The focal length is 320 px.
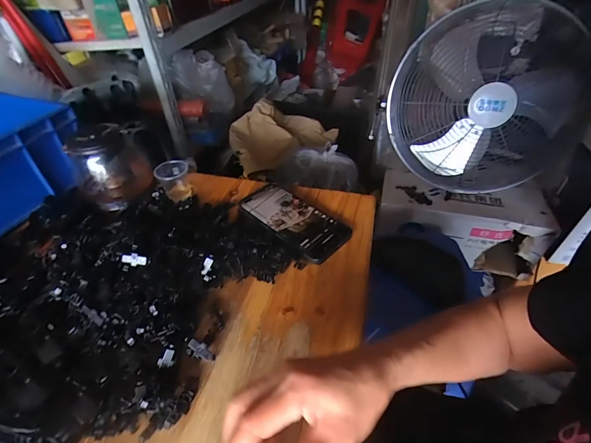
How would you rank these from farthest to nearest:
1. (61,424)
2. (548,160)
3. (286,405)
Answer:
(548,160) → (61,424) → (286,405)

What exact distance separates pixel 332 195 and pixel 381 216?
38.7cm

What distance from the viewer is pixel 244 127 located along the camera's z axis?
1120mm

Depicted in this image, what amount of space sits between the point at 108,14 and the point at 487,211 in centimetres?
128.6

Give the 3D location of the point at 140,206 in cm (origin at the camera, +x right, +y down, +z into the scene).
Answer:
(-23.7, -2.2, 48.3)

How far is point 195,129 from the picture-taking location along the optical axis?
4.035ft

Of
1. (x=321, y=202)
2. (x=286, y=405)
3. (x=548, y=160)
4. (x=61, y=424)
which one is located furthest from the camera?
(x=548, y=160)

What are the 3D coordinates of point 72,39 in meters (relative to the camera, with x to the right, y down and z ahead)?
(-0.810, -0.660, 1.147)

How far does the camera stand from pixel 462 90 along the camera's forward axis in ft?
2.52

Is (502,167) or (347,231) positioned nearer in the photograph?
(347,231)

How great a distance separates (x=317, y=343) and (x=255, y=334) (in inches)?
2.61

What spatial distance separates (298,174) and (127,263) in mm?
576

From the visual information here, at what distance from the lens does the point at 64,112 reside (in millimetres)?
511

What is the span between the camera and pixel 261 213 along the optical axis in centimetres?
45.9

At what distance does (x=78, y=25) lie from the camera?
1.10m

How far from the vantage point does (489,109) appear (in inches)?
28.21

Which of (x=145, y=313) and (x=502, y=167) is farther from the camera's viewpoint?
(x=502, y=167)

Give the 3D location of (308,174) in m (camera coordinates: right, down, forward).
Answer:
(0.036, -0.128, 0.860)

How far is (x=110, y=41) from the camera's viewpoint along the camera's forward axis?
110.8 centimetres

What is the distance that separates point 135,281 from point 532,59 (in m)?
1.03

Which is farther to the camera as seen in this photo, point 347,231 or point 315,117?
point 315,117

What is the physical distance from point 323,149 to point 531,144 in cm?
52.2

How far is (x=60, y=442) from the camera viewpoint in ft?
0.86
